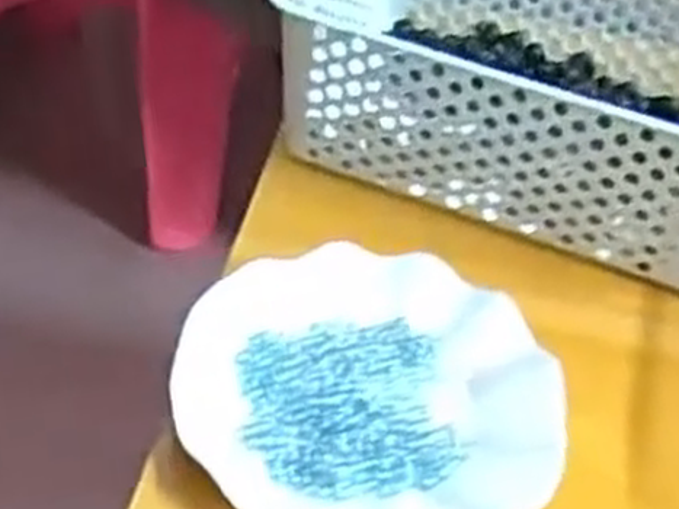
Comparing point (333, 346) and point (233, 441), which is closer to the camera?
point (233, 441)

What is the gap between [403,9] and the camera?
0.813 metres

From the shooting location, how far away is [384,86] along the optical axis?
0.645m

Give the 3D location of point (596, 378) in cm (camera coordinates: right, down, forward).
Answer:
(13.3, 6.5, 61.2)

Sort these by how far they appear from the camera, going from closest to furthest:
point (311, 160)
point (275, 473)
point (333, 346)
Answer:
point (275, 473) < point (333, 346) < point (311, 160)

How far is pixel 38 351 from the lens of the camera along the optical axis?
124.9 centimetres

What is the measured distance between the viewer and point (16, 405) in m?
1.217

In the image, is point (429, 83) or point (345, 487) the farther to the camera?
point (429, 83)

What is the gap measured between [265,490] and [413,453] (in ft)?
0.253

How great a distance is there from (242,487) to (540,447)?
139mm

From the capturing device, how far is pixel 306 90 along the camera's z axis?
2.204ft

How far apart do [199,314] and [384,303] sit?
97mm

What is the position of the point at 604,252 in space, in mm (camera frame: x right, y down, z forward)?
(149, -1, 666)

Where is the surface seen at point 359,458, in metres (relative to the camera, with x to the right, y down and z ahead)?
(0.009, 0.095, 0.542)

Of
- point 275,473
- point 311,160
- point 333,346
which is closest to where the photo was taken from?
point 275,473

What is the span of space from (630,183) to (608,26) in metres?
0.191

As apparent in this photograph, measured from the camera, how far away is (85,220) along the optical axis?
1321 millimetres

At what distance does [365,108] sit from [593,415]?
209 millimetres

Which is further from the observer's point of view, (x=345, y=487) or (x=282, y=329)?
(x=282, y=329)

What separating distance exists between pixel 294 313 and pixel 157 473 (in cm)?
11.2

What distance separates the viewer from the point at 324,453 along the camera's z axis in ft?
1.771

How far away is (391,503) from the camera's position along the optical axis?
0.524 meters

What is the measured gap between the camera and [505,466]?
538 mm
